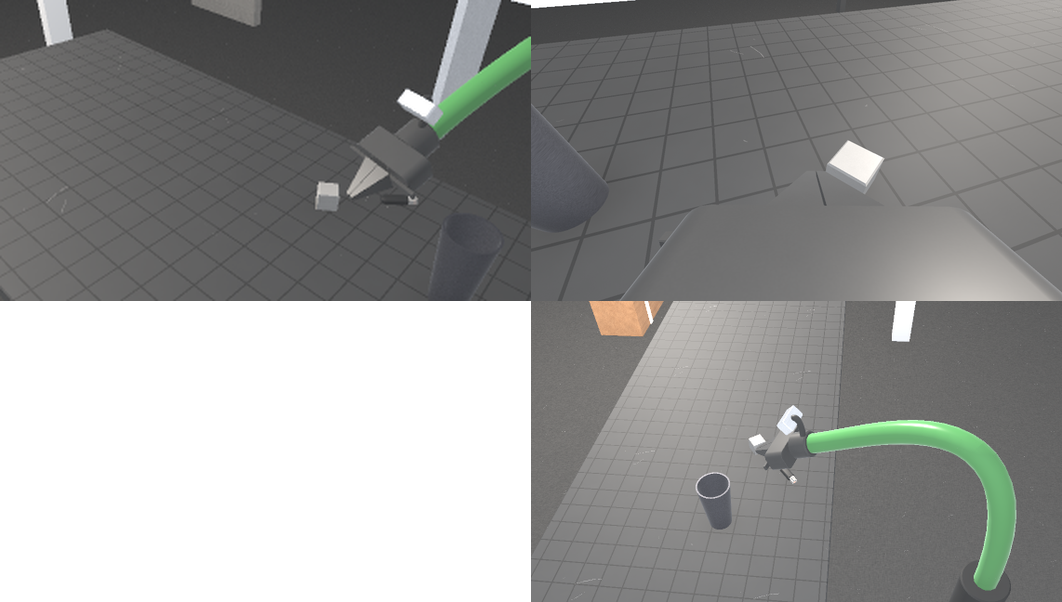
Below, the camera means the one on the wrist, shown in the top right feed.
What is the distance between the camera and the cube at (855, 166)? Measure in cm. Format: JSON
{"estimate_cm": 15.4}
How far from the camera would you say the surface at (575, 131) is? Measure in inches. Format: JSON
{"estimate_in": 8.8}
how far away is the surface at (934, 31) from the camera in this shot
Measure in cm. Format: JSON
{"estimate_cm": 40.0}
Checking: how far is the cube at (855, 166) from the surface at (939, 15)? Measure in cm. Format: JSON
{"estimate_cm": 50.2}
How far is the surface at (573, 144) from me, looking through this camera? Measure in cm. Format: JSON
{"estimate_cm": 21.2}
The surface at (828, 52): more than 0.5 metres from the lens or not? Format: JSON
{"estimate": false}
